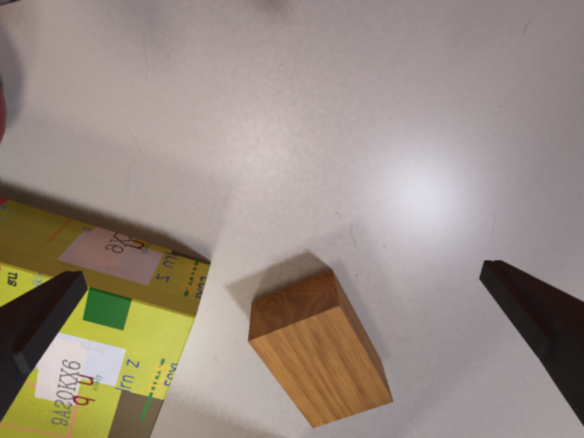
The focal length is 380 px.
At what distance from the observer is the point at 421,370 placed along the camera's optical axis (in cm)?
26.2

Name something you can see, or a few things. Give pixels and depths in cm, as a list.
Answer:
- box (106, 331): 17.7 cm
- block (318, 350): 20.6 cm

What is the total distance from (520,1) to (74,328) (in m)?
0.241

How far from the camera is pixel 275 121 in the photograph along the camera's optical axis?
0.588 ft

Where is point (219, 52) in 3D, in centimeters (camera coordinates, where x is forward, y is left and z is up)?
(16.5, 3.1, 7.2)

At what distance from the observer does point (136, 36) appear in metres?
0.161

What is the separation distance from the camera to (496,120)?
0.182m

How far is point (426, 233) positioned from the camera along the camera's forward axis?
0.690ft

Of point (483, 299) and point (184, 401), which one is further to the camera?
point (184, 401)

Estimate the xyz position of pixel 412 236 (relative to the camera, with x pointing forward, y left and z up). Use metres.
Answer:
(0.211, -0.067, -0.010)

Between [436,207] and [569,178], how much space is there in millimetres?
68

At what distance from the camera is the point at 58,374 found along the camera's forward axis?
189 millimetres

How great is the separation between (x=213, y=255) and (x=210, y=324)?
2.00 inches

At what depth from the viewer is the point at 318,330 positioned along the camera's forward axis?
20.0cm

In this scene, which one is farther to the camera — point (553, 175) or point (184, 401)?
point (184, 401)

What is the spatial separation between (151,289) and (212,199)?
0.053m

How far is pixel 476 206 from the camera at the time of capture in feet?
0.667

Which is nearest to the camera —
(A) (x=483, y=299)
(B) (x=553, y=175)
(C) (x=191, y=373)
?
(B) (x=553, y=175)
